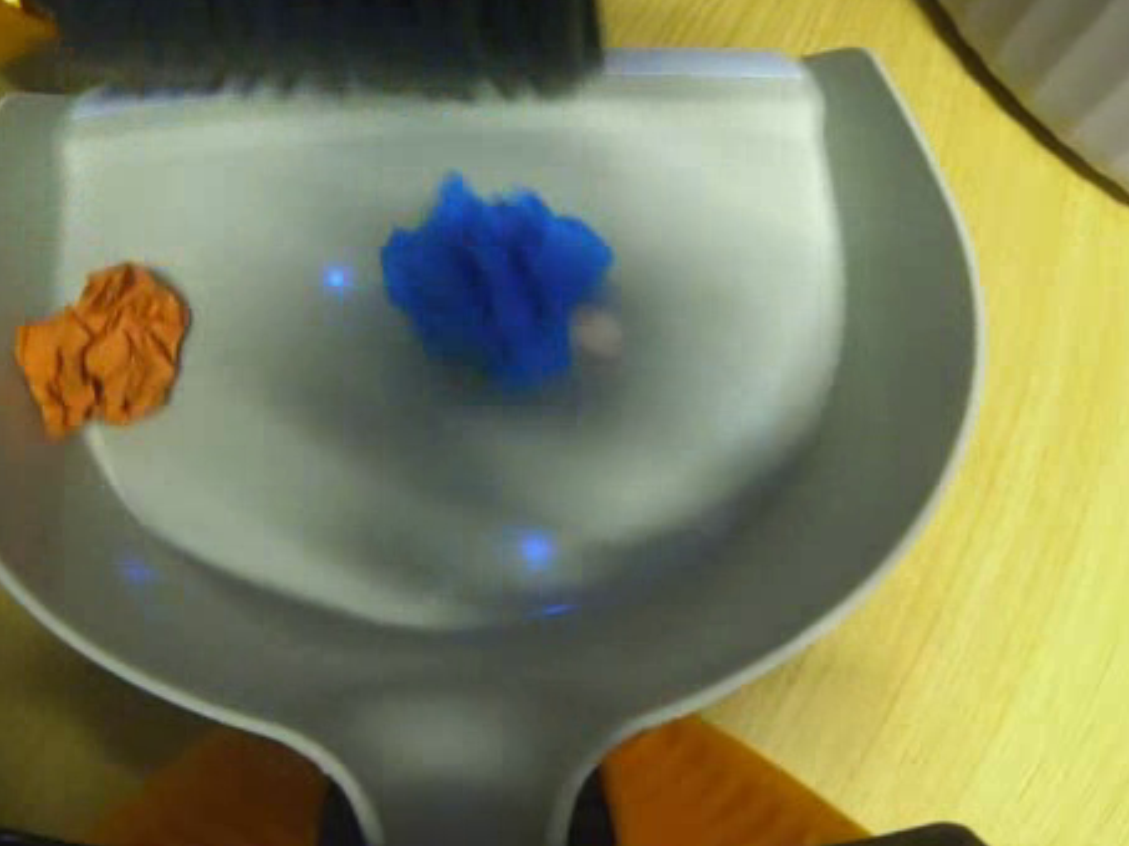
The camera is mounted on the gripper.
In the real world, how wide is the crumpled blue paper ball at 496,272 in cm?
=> 4.2
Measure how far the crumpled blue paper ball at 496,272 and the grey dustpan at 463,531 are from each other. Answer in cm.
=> 5.7
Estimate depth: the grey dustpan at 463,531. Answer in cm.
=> 14.5
